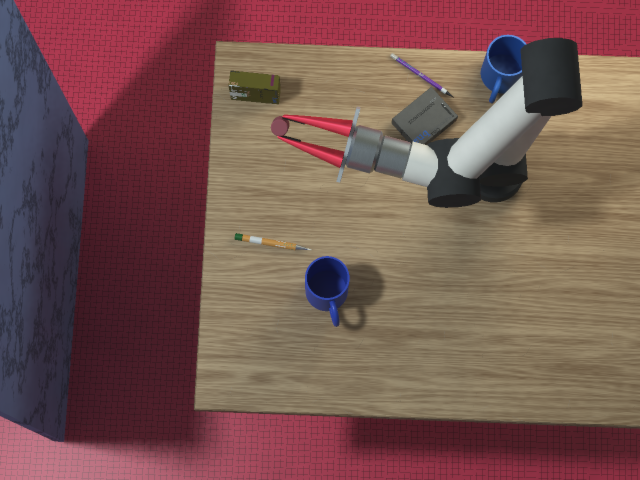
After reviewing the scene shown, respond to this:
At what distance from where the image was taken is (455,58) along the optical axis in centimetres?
238.4

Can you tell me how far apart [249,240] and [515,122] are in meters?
0.578

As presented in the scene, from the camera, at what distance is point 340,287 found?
228.5 centimetres

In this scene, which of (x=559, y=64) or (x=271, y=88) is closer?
(x=559, y=64)

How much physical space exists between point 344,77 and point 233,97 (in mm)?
197

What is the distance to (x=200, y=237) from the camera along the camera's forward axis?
298.3cm

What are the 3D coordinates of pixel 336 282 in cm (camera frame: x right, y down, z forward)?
(2.8, 7.1, 228.7)

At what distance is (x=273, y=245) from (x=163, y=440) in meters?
0.760

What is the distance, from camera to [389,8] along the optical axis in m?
3.108

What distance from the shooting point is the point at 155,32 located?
3092 mm

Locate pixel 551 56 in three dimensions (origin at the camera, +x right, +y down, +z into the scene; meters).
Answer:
(0.312, -0.247, 1.841)

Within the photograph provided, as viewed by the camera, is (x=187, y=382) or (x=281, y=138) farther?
(x=187, y=382)

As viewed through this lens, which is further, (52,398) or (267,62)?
(52,398)

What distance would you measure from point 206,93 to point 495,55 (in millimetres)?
879

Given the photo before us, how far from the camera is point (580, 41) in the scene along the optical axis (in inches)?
121.74

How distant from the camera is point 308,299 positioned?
2.267 m

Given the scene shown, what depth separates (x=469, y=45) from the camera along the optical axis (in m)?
3.089
